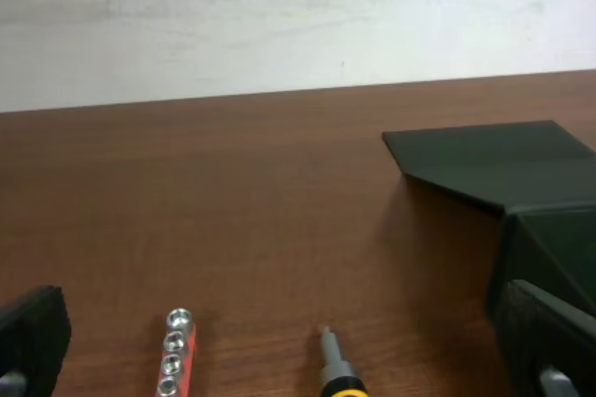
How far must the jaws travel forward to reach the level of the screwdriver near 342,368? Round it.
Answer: 10 centimeters
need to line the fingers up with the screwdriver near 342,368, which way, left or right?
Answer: right
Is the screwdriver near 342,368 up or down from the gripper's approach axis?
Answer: down
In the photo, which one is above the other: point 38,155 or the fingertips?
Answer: point 38,155
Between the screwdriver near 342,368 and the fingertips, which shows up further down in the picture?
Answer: the screwdriver near 342,368
